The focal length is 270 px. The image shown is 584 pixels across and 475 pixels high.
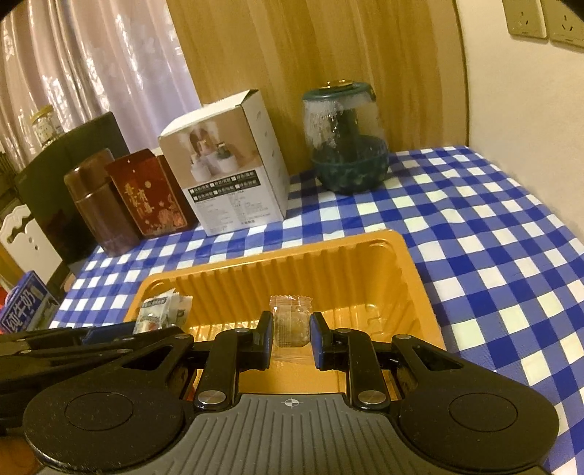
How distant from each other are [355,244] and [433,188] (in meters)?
0.240

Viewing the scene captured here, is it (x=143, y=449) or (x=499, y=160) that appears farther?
(x=499, y=160)

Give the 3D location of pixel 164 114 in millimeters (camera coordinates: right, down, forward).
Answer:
(-658, -715, 1166)

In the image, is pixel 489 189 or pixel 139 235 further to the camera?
pixel 139 235

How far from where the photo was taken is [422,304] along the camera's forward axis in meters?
0.168

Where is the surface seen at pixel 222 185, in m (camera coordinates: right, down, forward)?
(-0.099, -0.096, 0.374)

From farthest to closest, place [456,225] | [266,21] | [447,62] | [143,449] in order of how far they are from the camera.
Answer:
[447,62] → [266,21] → [456,225] → [143,449]

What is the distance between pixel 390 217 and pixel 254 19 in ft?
1.285

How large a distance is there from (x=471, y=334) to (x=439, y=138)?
1.423 ft

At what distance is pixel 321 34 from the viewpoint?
1.139 feet

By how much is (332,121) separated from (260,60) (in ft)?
0.602

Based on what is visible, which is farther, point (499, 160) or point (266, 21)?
point (499, 160)

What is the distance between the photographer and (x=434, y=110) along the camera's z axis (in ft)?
1.410

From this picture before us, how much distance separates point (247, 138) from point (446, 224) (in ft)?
0.916

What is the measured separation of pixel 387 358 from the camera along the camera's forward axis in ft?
0.270

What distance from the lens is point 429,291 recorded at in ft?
0.818

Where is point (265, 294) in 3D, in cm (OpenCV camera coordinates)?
(-2.5, 4.1, 26.5)

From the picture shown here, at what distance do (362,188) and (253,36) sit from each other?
31.9 cm

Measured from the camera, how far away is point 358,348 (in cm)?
8.1

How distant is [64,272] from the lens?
3.654 ft

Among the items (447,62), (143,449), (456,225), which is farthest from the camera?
(447,62)

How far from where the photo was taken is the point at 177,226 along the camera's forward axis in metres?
0.460

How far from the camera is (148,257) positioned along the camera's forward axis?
0.434 meters
